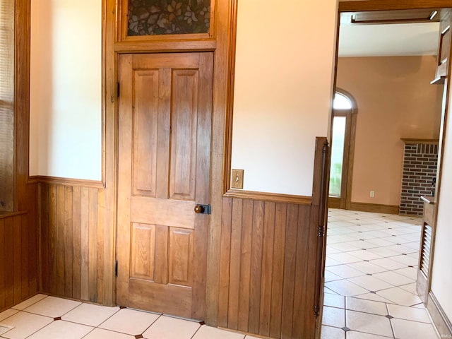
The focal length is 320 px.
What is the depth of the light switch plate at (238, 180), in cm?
223.8
